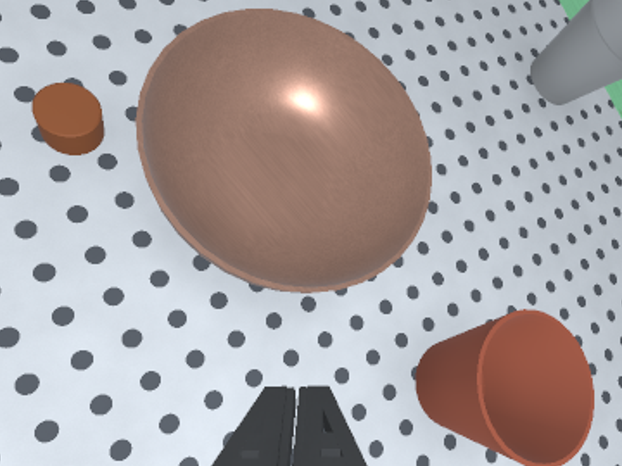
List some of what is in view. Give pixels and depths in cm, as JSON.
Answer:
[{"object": "bowl", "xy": [284, 151], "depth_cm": 34.1}, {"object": "cup", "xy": [517, 389], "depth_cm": 31.8}, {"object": "cylinder", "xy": [69, 118], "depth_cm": 27.6}]

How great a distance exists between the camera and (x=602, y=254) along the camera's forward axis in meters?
0.433

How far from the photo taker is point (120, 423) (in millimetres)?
264

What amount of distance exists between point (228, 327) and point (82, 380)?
84mm

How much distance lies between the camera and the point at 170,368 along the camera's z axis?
0.280 meters

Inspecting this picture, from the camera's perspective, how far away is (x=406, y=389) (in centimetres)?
32.6

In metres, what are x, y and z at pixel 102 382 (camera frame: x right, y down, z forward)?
(-0.116, 0.084, 0.267)

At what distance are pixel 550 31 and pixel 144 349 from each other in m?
0.518

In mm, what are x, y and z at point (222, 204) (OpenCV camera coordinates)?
(-58, -19, 313)

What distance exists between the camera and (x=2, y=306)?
0.262m

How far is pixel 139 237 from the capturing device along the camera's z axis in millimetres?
295

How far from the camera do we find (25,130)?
292mm

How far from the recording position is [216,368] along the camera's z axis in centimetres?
28.8

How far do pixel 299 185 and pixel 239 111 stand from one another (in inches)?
2.63

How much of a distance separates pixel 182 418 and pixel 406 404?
0.153 m
